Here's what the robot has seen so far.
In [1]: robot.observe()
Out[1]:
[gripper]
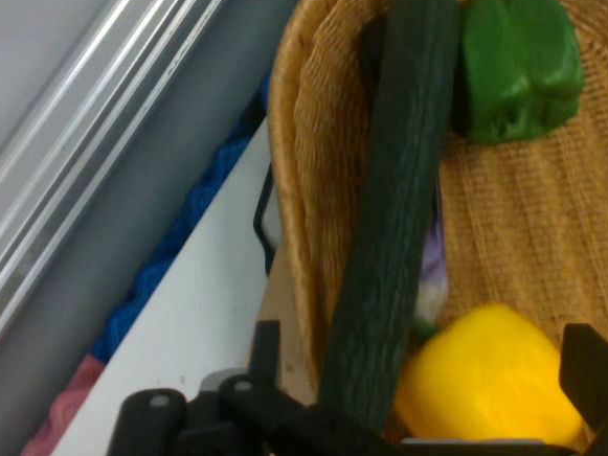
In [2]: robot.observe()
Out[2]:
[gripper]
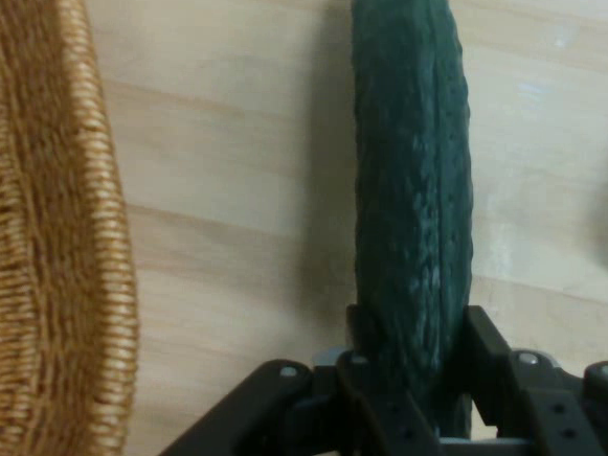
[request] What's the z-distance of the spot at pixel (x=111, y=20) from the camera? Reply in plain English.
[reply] Depth: 24.9 cm.
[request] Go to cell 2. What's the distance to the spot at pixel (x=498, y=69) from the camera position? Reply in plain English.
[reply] Roughly 25.4 cm from the viewpoint.
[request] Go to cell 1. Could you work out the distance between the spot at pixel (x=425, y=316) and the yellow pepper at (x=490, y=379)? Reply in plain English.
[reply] Best guess: 5.2 cm.
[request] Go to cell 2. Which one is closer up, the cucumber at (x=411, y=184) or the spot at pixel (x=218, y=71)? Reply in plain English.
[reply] The cucumber at (x=411, y=184) sits closer.
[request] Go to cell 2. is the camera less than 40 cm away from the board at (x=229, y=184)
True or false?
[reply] true
